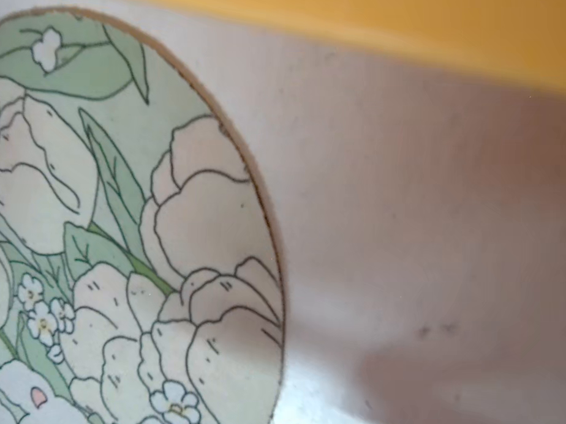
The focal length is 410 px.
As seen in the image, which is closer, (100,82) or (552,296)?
(552,296)

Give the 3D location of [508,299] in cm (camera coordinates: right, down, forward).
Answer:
(5.1, 2.0, 10.9)

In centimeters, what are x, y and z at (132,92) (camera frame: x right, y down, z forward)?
(-4.8, -3.5, 12.7)

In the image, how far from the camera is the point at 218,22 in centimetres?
12.0

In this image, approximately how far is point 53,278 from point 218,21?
0.100 meters

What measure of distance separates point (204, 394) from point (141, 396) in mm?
25

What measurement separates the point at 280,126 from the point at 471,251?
0.055 meters

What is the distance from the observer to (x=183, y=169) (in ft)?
0.409

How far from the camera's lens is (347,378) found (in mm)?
118

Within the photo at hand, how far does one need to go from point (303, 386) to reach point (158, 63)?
10.0 cm

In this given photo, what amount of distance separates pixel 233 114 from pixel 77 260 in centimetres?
7.3

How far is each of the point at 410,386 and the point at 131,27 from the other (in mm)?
125

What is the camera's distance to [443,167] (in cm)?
11.1

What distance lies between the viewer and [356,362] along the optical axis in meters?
0.117

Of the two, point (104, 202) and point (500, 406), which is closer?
point (500, 406)

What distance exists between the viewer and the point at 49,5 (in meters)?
0.131

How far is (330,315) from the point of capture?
0.118 meters

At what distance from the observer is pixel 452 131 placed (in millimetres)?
110

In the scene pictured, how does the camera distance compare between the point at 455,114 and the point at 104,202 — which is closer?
the point at 455,114

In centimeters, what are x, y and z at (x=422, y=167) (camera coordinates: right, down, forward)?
(3.2, -0.9, 11.2)

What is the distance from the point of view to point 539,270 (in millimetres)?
108
